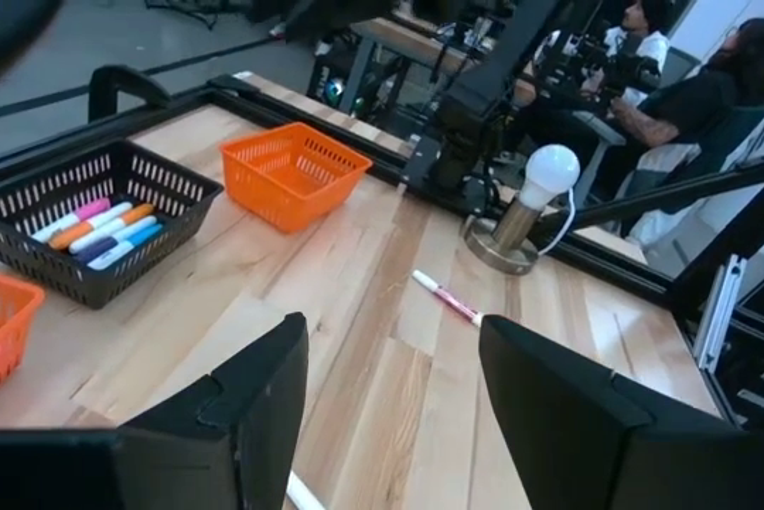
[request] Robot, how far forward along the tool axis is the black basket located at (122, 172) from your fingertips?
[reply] ~12.9 inches.
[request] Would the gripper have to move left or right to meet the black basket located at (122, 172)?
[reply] Left.
